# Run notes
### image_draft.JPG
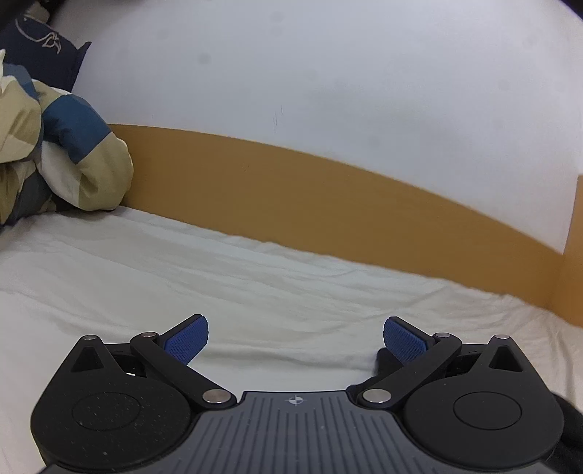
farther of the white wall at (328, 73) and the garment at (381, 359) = white wall
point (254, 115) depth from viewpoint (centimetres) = 59
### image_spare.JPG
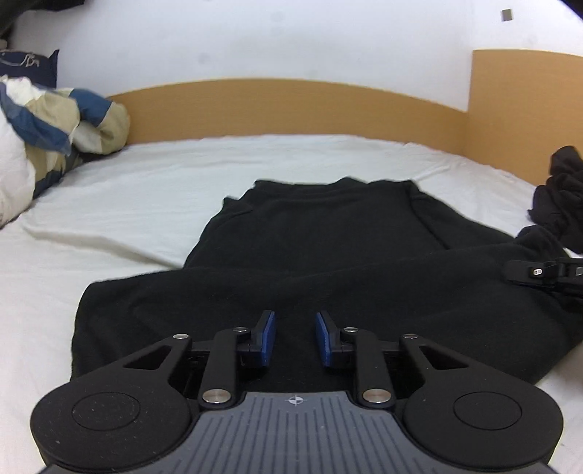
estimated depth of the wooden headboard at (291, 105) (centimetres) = 89
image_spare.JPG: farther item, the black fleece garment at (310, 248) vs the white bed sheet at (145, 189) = white bed sheet
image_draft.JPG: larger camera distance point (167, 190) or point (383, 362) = point (167, 190)
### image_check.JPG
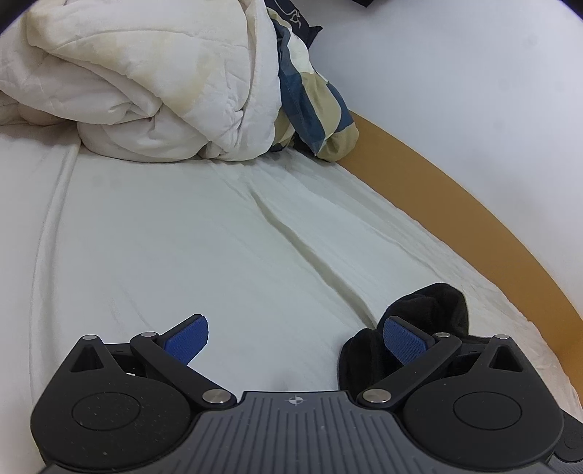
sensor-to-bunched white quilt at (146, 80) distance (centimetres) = 26
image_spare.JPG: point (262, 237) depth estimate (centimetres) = 25
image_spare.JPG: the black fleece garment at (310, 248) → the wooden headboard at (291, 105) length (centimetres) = 82
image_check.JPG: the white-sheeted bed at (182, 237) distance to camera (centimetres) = 29
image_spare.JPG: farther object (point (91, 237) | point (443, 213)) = point (443, 213)
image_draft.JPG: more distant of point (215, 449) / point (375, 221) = point (375, 221)
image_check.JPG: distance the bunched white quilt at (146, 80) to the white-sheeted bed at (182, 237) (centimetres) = 21
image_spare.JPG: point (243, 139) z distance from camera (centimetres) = 84
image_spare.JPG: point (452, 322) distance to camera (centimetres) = 15
